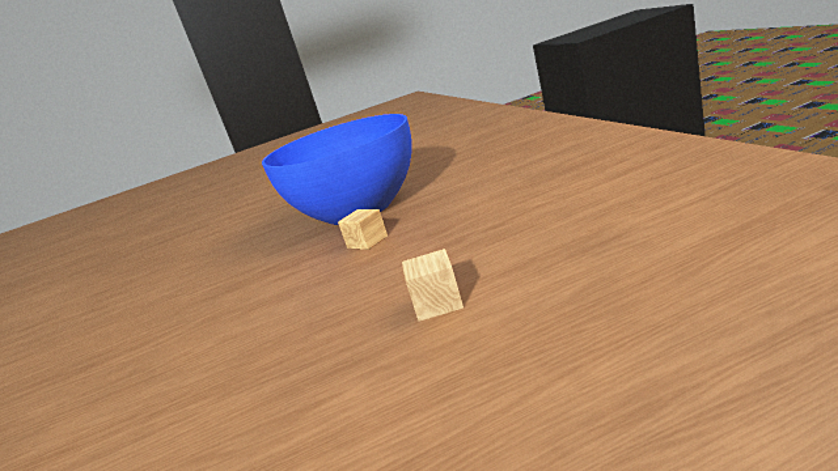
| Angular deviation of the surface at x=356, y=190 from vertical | 24 degrees |
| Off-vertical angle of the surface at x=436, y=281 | 0 degrees |
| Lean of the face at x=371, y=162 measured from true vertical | 8 degrees |
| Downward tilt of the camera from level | 22 degrees |
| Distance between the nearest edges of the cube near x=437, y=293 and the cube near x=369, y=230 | 12 centimetres |
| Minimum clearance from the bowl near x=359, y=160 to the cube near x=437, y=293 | 16 centimetres |
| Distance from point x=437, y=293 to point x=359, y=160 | 20 centimetres |
